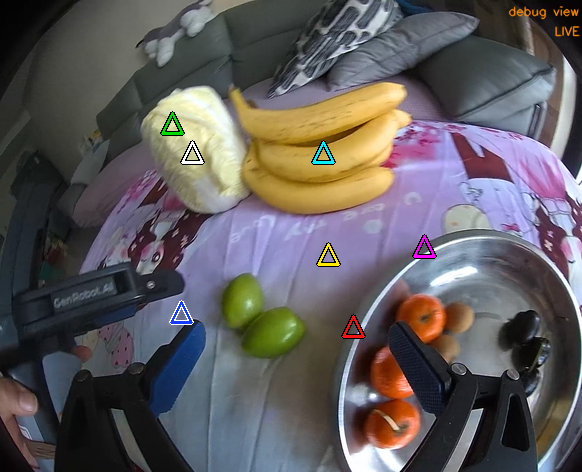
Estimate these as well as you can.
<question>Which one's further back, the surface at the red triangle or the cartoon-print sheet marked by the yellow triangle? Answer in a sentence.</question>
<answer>The more distant is the cartoon-print sheet marked by the yellow triangle.</answer>
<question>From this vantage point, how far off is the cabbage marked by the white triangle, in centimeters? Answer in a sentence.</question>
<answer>That's 18.4 centimetres.</answer>
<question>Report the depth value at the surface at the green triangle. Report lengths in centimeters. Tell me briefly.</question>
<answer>Close to 15.8 centimetres.</answer>
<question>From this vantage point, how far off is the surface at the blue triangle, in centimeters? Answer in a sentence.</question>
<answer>The camera is 22.6 centimetres from the surface at the blue triangle.</answer>
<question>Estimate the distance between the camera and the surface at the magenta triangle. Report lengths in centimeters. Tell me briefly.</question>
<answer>Roughly 15.1 centimetres from the viewpoint.</answer>
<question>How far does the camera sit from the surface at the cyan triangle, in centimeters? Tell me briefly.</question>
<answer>Approximately 20.0 centimetres.</answer>
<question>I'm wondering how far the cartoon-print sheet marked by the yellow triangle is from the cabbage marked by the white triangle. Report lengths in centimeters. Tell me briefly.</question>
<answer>roughly 16.6 centimetres</answer>
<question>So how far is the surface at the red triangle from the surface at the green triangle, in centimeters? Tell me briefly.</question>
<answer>Around 22.9 centimetres, point to point.</answer>
